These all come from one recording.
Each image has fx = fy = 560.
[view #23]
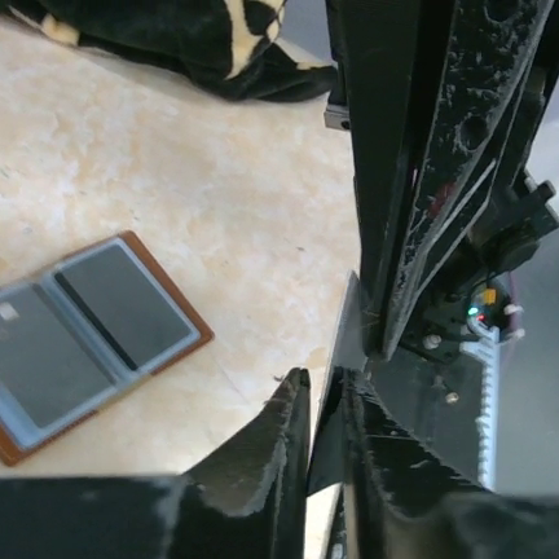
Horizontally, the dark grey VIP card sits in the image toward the left.
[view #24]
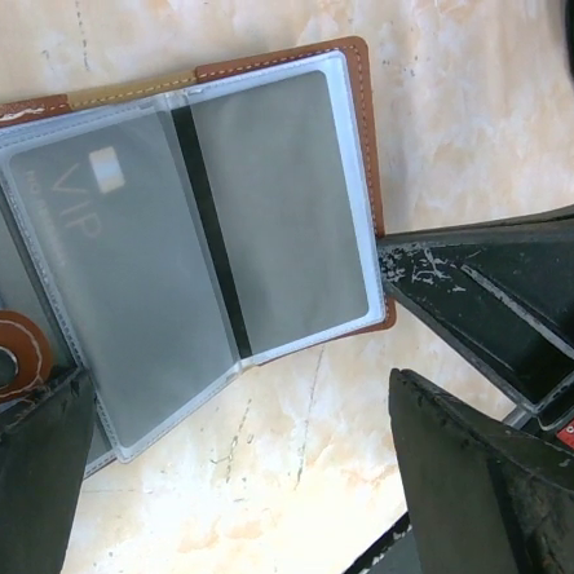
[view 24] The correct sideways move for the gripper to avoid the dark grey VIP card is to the right.
